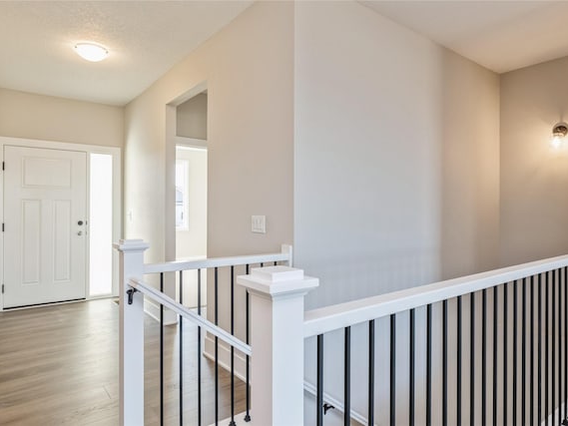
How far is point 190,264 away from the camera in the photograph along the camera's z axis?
75.9 inches

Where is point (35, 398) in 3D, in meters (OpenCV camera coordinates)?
(-1.59, 1.19, 2.35)

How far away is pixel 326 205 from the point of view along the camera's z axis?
8.02 ft

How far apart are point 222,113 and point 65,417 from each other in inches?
90.4

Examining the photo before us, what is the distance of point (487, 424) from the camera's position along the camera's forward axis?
131 inches

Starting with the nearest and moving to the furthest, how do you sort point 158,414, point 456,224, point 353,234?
point 158,414 → point 353,234 → point 456,224

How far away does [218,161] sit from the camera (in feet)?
9.88

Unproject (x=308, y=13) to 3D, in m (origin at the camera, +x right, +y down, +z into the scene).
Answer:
(0.16, -1.27, 2.34)

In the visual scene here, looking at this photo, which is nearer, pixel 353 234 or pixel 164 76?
pixel 353 234

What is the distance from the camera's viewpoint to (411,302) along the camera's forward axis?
1.06 metres

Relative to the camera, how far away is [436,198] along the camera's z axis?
3.23 m

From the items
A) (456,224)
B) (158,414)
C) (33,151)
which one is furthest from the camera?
(33,151)

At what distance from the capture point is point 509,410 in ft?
11.4

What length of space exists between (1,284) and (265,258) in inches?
152

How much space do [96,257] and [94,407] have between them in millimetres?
3771

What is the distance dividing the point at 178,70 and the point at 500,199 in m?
3.64

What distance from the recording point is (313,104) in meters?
2.39

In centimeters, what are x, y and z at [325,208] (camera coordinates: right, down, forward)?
(28, -3, 244)

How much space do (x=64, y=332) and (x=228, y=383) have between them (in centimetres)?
202

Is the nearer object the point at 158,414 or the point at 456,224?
the point at 158,414

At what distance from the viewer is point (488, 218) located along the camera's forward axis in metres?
3.84

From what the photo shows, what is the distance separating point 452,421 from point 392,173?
7.52 ft

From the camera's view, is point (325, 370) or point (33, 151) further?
point (33, 151)
